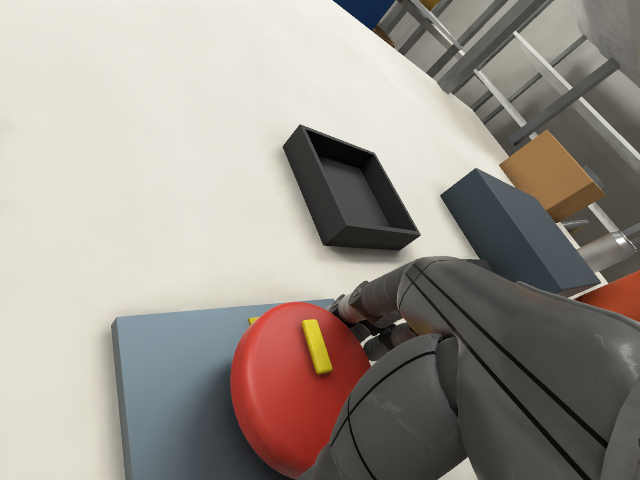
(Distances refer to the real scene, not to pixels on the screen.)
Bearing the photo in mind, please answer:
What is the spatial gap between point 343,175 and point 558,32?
4.885 m

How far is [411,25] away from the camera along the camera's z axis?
16.894 feet

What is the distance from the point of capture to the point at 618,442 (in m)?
0.039

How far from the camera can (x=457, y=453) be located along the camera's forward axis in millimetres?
68

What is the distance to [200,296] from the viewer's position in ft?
0.551

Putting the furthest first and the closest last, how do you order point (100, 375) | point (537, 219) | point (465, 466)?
point (537, 219), point (465, 466), point (100, 375)

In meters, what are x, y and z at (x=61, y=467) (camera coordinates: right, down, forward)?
(-0.079, 0.070, 0.106)

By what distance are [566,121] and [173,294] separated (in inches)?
183.04

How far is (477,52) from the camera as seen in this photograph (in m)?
1.059

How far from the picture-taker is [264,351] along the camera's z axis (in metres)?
0.126

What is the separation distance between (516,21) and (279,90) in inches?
39.41

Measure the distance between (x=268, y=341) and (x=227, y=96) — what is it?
22.8 cm

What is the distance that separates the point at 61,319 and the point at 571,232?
2145 mm

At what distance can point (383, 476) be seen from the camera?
0.234 feet

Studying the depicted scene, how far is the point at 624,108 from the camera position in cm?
337.8

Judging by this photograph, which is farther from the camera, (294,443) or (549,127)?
(549,127)

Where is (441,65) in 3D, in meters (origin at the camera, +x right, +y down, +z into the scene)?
(0.970, -1.394, 2.770)

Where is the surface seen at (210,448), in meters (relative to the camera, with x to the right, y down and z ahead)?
(-0.040, 0.076, 0.127)

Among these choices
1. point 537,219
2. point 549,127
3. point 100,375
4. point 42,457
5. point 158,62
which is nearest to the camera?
point 42,457

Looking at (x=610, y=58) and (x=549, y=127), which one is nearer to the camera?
(x=610, y=58)

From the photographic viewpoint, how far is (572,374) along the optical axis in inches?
1.98

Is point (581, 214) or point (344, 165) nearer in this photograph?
point (344, 165)

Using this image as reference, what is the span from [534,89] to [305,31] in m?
4.441
